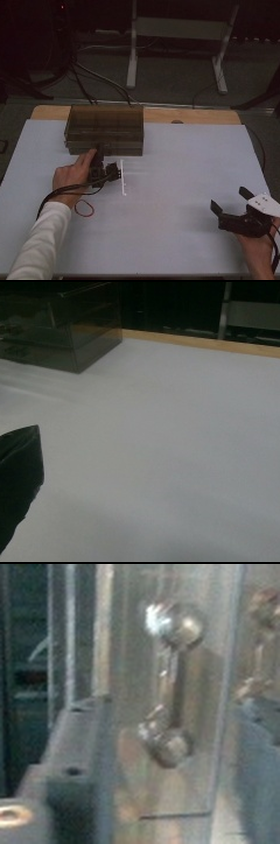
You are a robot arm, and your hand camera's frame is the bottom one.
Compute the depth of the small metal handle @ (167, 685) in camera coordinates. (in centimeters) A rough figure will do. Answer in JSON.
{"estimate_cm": 11}
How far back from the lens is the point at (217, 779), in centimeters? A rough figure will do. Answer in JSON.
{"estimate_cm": 14}
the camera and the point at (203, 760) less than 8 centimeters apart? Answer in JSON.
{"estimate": false}
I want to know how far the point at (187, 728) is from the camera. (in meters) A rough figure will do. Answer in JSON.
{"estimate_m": 0.13}
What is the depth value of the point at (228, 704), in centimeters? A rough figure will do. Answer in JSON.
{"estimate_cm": 12}
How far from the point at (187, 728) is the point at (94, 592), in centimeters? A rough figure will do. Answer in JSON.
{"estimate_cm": 4}
